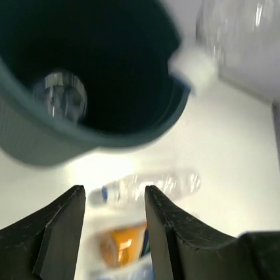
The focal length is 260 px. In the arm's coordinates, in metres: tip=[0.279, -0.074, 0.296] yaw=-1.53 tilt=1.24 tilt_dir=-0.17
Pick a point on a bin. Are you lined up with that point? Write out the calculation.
Bin: pixel (23, 139)
Spot straight below the gripper: (21, 220)
Offset right in the image ≈ -0.029 m
Offset up in the image ≈ 0.082 m
Image right, in the arm's axes = (cos(yaw), sin(yaw)) = (cos(-1.53), sin(-1.53)) = (0.041, -0.999)
Image up, in the arm's axes = (-sin(yaw), cos(yaw)) = (0.999, 0.041)
Move = offset right × image right + offset up × image up = -0.029 × (0.041, -0.999) + 0.082 × (0.999, 0.041) = (0.081, 0.032) m
Goal = tip + move = (0.279, -0.074) + (0.081, 0.032) = (0.360, -0.042) m
Length of the move = √(0.081² + 0.032²) = 0.087 m
Lined up (within 0.02 m)? 0.087 ≥ 0.02, so no
